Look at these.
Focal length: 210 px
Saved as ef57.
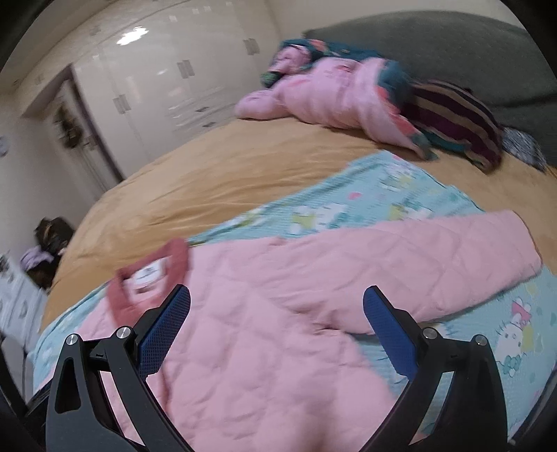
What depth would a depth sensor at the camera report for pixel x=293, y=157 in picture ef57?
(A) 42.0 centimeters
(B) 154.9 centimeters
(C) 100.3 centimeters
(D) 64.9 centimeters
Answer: D
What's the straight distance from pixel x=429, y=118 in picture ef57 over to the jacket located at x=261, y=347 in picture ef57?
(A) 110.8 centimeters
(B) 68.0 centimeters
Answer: B
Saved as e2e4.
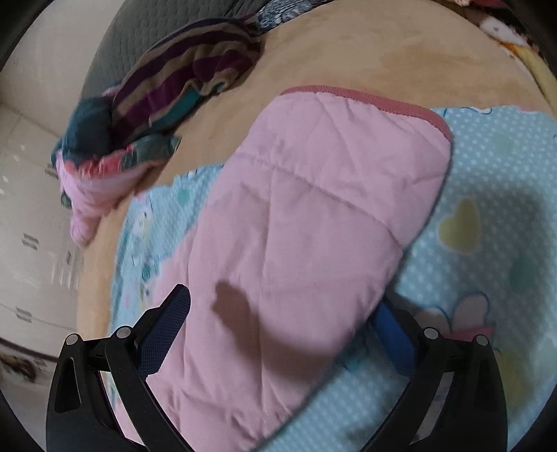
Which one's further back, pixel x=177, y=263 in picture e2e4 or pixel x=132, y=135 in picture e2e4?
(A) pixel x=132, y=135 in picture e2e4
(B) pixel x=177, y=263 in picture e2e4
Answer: A
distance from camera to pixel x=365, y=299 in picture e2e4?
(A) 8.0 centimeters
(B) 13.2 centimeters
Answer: A
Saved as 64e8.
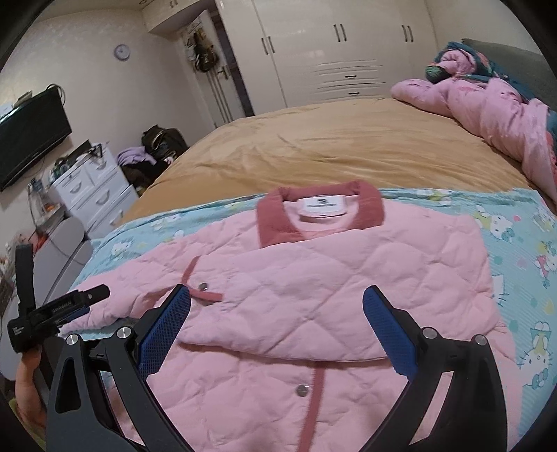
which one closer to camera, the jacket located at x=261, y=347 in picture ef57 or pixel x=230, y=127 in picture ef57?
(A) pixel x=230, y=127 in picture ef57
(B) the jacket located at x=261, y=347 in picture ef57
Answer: B
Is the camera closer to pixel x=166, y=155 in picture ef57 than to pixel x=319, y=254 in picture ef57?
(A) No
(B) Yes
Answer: A
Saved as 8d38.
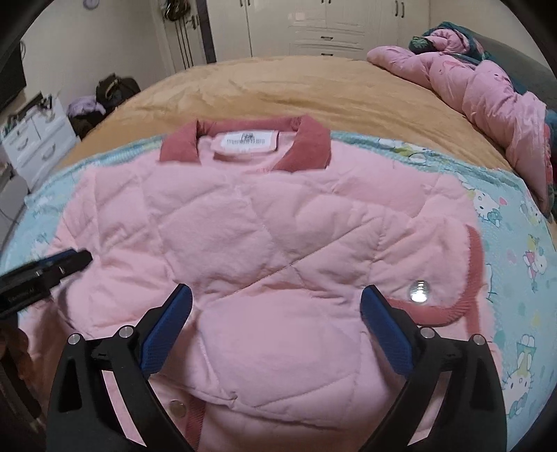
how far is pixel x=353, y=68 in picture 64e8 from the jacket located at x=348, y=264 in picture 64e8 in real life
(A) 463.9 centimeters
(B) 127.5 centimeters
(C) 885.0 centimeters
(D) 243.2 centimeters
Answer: D
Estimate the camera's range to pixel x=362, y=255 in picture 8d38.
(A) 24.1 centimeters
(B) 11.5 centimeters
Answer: B
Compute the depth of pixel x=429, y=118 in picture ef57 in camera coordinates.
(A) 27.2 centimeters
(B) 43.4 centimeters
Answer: B
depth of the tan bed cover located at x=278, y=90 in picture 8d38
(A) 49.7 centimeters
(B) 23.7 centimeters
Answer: A
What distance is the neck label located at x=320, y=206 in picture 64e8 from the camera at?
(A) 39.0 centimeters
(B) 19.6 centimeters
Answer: A
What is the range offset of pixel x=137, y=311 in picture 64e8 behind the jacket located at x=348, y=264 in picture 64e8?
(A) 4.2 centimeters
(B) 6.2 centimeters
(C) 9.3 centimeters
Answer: A
